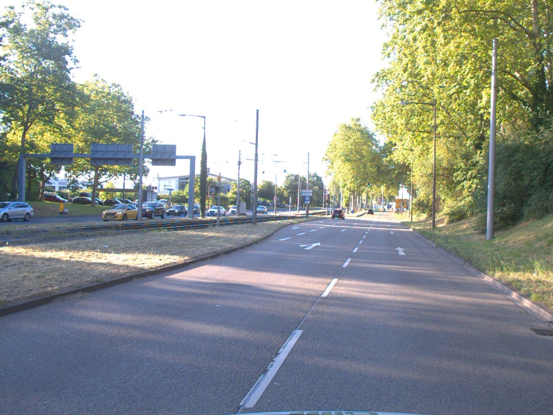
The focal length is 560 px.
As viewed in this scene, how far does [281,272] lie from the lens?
1364 cm

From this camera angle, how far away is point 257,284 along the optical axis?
37.1ft

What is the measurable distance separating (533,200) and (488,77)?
6.78 m

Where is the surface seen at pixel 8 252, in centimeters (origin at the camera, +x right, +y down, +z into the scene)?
(-684, 109, 1463)

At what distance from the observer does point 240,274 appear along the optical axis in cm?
1282

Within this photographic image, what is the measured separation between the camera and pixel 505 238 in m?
23.0

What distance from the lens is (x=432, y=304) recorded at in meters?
9.64

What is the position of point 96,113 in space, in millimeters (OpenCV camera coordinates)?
(-23050, -11446, 72964)

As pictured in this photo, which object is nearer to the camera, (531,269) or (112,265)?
(112,265)

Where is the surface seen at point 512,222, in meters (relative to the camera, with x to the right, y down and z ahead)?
(12.25, 0.73, 28.49)

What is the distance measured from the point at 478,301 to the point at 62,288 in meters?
7.25

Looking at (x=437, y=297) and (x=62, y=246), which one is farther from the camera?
(x=62, y=246)

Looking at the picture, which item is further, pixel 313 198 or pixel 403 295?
pixel 313 198

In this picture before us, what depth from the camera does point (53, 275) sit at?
10.2 metres

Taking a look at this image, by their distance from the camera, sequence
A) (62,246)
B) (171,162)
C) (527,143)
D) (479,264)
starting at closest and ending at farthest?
(479,264)
(62,246)
(527,143)
(171,162)

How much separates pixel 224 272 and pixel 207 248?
16.8 ft

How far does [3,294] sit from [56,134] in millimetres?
64182

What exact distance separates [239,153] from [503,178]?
154ft

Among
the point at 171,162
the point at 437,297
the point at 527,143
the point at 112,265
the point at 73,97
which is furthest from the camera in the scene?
the point at 73,97

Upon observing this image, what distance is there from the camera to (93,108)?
216ft

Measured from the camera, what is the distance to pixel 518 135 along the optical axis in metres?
30.8

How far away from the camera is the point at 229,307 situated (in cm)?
869

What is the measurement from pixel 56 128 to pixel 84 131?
5.18 meters
